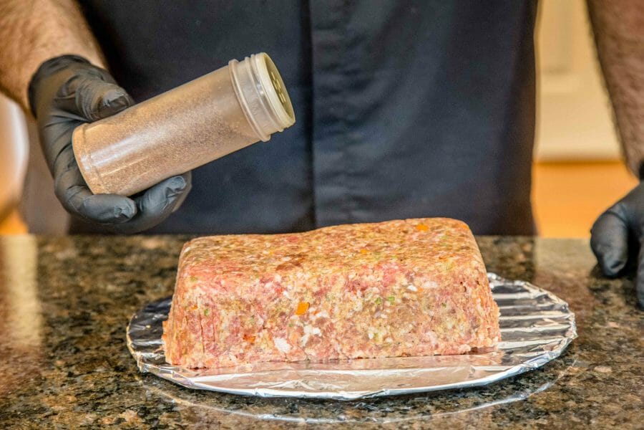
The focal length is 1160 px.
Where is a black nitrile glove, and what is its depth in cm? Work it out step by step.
Location: (76, 107)
Opposite edges: (44, 62), (142, 230)
Apparent span = sqrt((142 - 44)**2 + (230 - 62)**2) = 194 px
Real span ~ 13.5 cm
Distance from the camera = focal length * real span / apparent span = 1160 * 13.5 / 194 = 80.7 cm
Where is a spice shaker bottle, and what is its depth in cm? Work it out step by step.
Location: (184, 128)
Opposite edges: (81, 169), (285, 87)
Apparent span = sqrt((285 - 81)**2 + (169 - 87)**2) = 220 px
Real span ~ 14.0 cm
Distance from the camera = focal length * real span / apparent span = 1160 * 14.0 / 220 = 73.8 cm
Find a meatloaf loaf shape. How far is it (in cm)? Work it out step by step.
Location: (332, 295)
Opposite edges: (172, 307), (486, 284)
Apparent span = sqrt((486 - 172)**2 + (307 - 284)**2) = 315 px
Real span ~ 20.3 cm
Distance from the camera = focal length * real span / apparent span = 1160 * 20.3 / 315 = 74.8 cm
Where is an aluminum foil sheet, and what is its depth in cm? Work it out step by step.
Location: (378, 377)
Opposite edges: (142, 370), (574, 337)
Apparent span = sqrt((574 - 142)**2 + (370 - 337)**2) = 433 px
Real span ~ 27.4 cm
Distance from the camera = focal length * real span / apparent span = 1160 * 27.4 / 433 = 73.4 cm
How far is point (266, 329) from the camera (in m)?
0.74
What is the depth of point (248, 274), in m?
0.74
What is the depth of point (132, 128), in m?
0.74
